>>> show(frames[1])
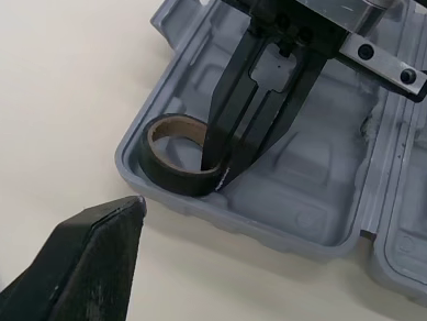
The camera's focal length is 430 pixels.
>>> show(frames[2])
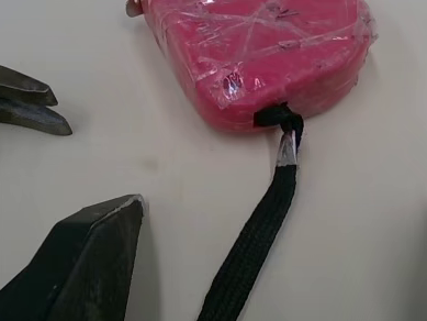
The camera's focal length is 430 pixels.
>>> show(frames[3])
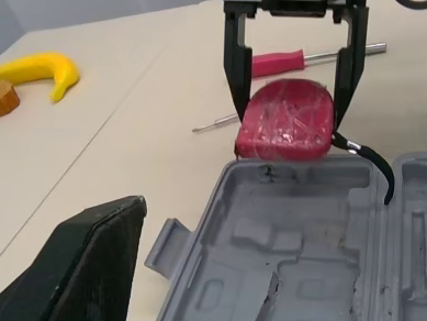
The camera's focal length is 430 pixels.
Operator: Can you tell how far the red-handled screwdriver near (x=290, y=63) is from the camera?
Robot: It's 47.3 centimetres away.
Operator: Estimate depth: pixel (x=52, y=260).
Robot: 7.0 centimetres from the camera.
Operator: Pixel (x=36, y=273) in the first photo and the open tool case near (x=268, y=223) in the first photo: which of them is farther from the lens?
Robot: I think the open tool case near (x=268, y=223) in the first photo.
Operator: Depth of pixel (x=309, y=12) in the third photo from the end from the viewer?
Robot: About 15.8 centimetres.
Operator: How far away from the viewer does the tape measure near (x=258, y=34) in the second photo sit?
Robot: The depth is 11.1 centimetres.
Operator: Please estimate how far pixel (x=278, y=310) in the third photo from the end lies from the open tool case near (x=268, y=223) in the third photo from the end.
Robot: About 4.0 centimetres, straight-line.
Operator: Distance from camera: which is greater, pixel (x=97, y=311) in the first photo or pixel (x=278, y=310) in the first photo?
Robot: Pixel (x=278, y=310) in the first photo is farther.
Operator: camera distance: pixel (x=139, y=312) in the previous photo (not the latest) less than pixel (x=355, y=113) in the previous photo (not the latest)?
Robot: yes
